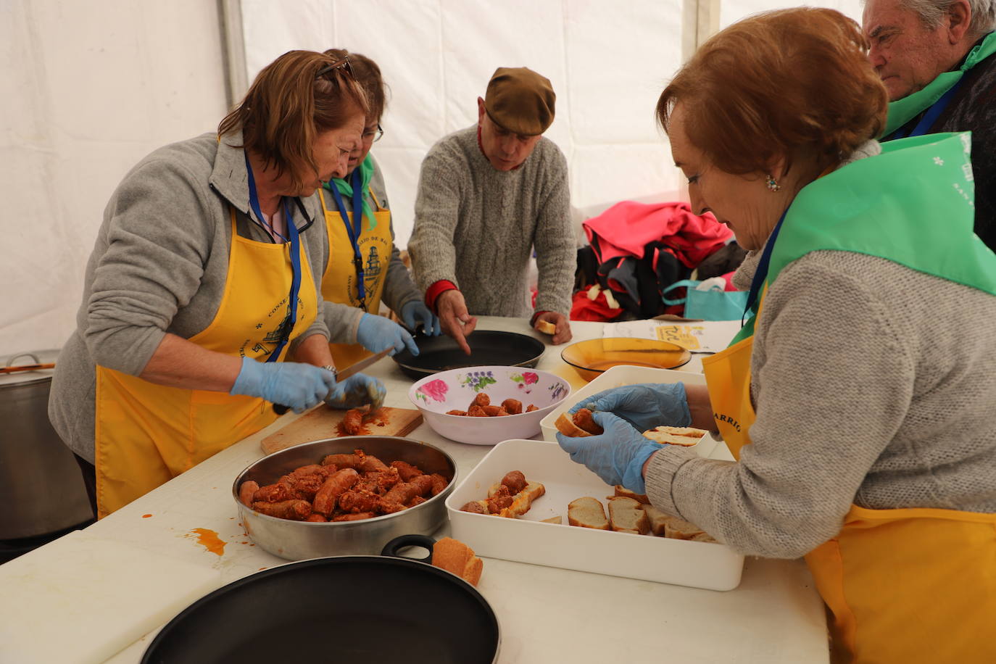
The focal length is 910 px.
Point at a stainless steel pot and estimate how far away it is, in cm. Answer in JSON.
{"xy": [354, 530], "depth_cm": 110.0}
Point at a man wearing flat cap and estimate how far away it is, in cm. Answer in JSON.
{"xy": [496, 214], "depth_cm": 234.2}
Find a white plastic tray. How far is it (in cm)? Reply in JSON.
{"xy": [575, 538], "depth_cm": 109.4}
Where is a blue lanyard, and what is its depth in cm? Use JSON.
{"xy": [294, 263], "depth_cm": 159.0}
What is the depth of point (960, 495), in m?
0.97
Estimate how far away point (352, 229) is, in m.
2.03
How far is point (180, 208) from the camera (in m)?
1.38
